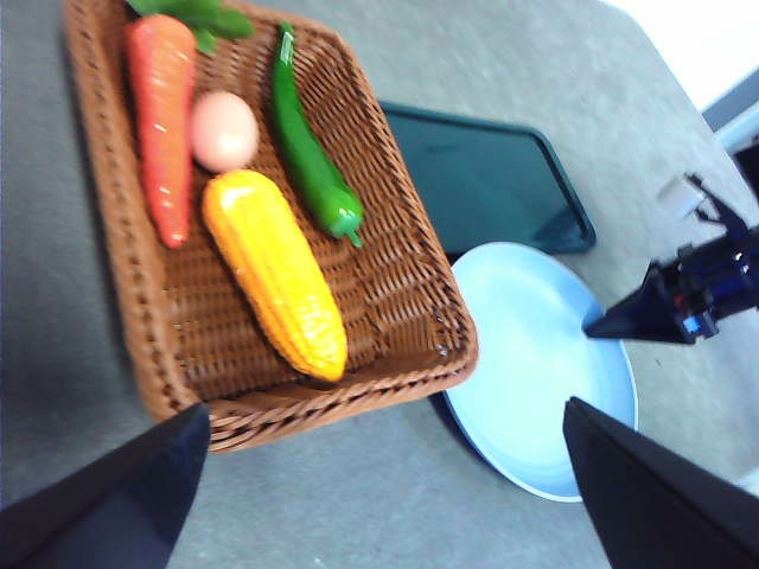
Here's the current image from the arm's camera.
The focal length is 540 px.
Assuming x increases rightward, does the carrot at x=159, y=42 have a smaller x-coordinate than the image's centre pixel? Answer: Yes.
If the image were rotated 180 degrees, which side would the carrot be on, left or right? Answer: Right.
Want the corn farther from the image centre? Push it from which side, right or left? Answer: Right.
